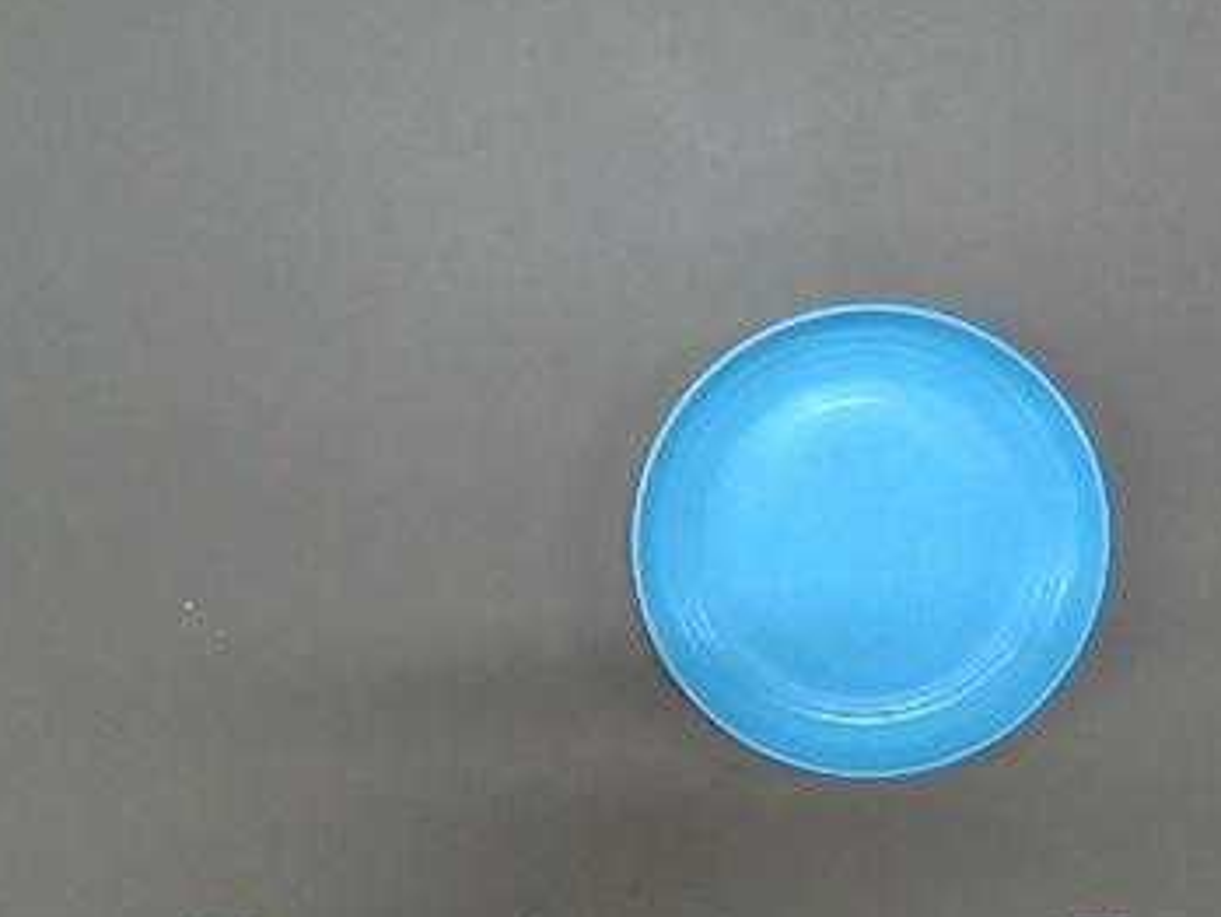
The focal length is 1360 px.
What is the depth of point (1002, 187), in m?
0.573
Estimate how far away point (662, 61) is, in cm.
56.4
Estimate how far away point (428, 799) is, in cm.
58.9
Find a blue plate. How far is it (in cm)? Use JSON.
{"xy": [872, 516], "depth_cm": 57.9}
